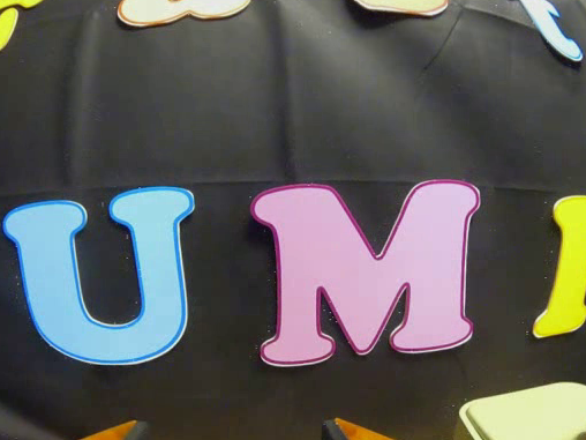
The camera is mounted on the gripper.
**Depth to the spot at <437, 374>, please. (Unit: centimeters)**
52.4

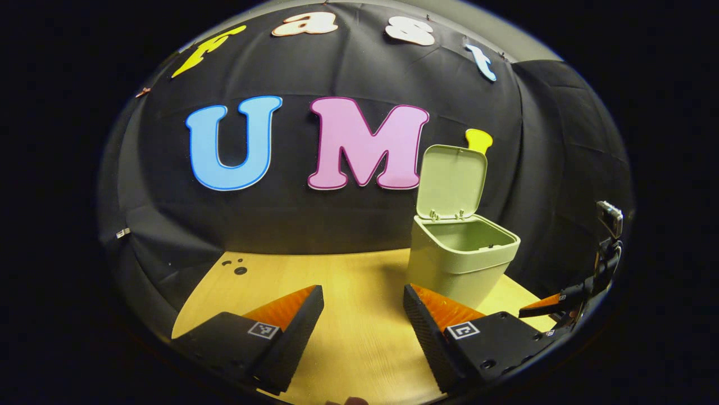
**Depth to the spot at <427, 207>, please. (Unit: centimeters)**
41.7

